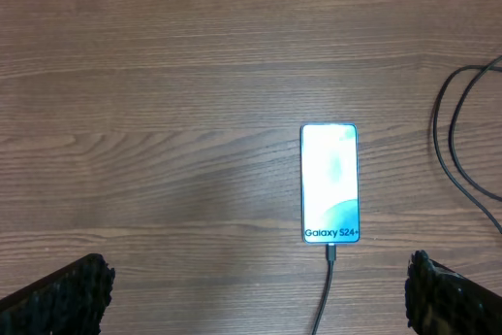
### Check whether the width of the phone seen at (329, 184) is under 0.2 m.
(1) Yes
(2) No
(1)

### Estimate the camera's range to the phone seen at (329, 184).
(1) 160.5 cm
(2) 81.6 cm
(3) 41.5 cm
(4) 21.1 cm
(3)

